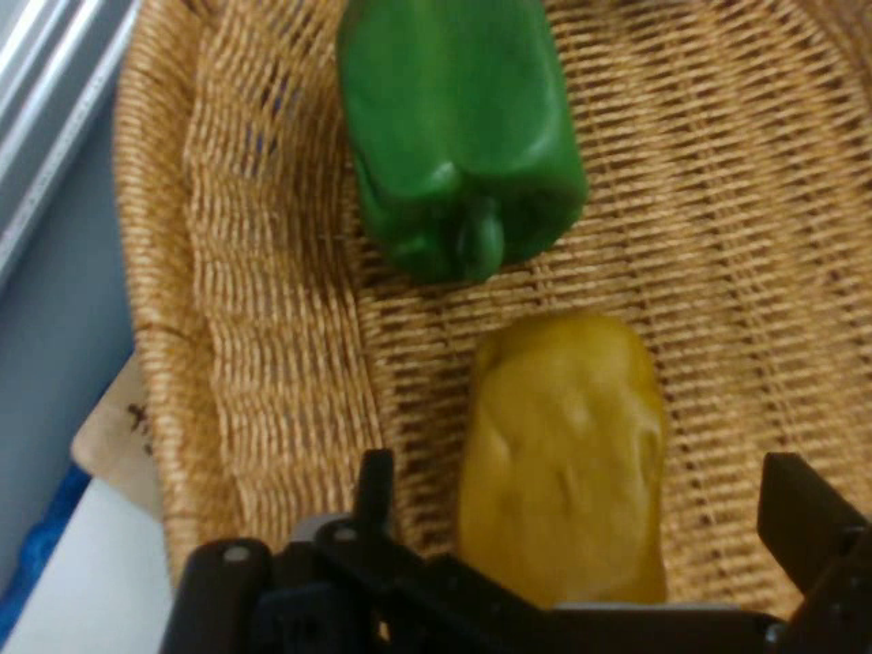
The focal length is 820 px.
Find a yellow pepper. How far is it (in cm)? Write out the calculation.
Position in the image: (566, 450)
Edges: (464, 458), (664, 460)
Apparent size = √((664 − 464)² + (460 − 458)²) = 200 px
Actual size ≈ 5.1 cm
Depth = focal length × actual size ÷ apparent size = 820 × 5.1 ÷ 200 = 20.9 cm
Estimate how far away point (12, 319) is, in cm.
42.6
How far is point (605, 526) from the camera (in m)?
0.20
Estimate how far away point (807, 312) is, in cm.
25.8
